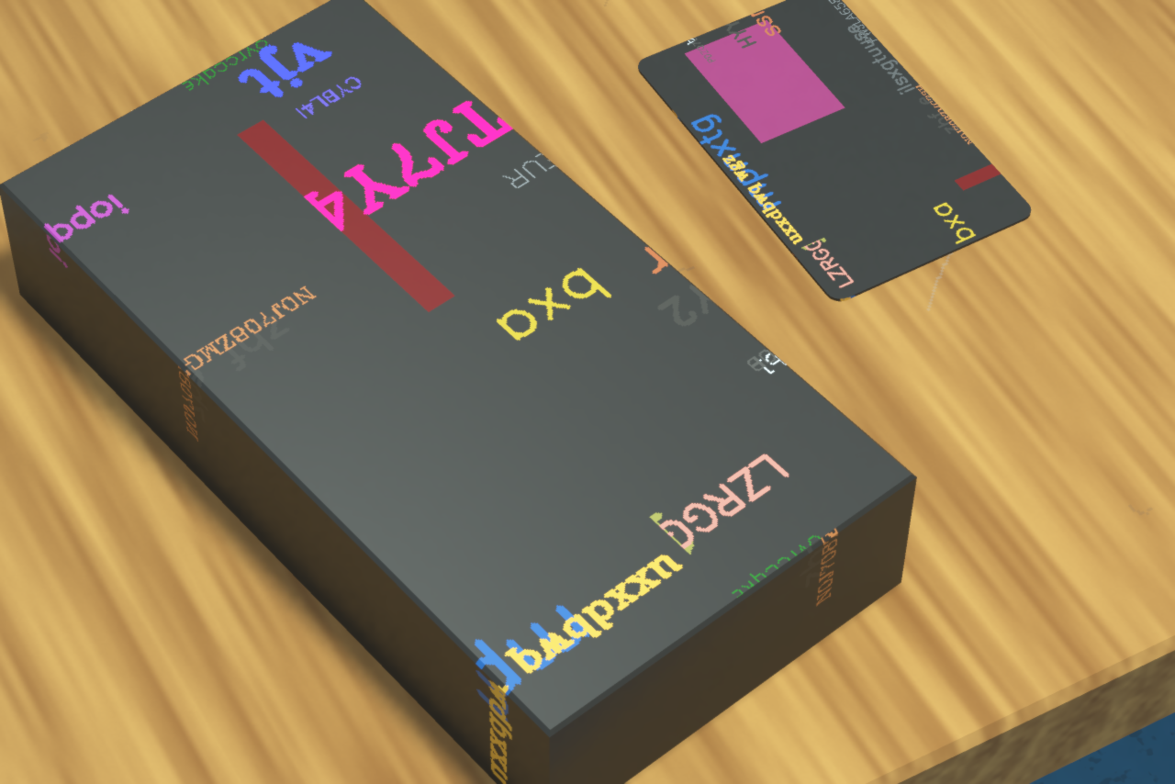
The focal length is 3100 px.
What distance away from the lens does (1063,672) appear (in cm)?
61.6

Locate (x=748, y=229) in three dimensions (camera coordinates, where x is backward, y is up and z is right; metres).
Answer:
(-0.691, 0.036, 0.036)

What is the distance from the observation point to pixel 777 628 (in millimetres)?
602

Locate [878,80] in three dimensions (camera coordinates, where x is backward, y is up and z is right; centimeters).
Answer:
(-72.1, 7.2, 6.8)

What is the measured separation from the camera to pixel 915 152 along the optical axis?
2.316 feet

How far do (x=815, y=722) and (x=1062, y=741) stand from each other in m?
0.06

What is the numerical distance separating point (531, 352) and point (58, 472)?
105mm

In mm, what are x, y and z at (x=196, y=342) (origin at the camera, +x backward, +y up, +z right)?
(-621, 10, -78)

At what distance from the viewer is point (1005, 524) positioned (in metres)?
0.64

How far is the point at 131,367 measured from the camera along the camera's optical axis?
64.2cm

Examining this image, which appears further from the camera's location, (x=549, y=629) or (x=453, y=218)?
(x=453, y=218)

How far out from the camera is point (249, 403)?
0.61m

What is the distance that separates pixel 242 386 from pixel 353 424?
24mm

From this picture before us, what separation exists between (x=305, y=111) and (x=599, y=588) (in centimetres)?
14.0

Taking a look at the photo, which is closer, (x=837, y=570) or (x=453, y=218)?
(x=837, y=570)

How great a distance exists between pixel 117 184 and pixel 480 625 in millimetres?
137

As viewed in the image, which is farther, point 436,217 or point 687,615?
point 436,217

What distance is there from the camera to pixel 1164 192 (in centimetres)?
70.0

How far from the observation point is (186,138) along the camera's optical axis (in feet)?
2.16

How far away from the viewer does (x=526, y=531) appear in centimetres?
59.2

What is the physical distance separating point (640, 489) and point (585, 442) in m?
0.02
